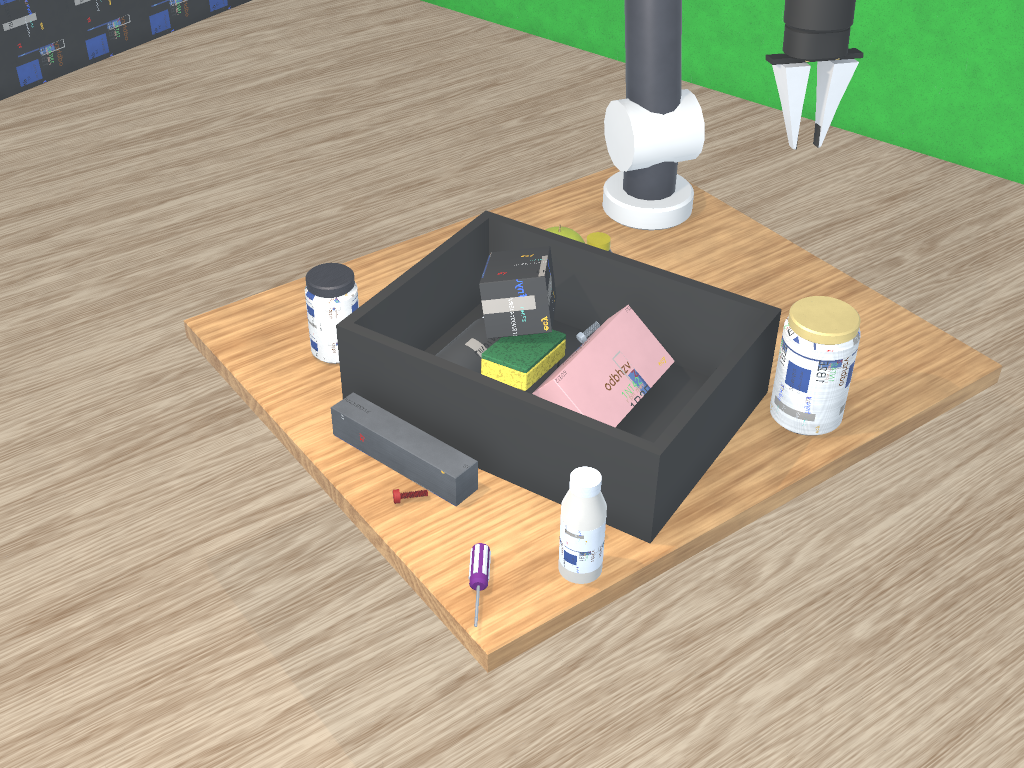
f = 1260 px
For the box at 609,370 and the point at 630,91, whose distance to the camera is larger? point at 630,91
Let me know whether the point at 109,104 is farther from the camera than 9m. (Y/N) N
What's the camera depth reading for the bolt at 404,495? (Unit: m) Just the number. 1.34
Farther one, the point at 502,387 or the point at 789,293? point at 789,293
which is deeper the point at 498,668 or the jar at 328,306 point at 498,668
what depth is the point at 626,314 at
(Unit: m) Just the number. 1.47
